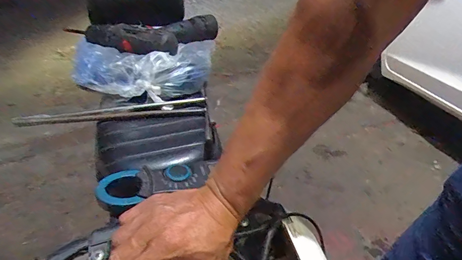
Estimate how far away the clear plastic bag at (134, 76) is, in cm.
53.5
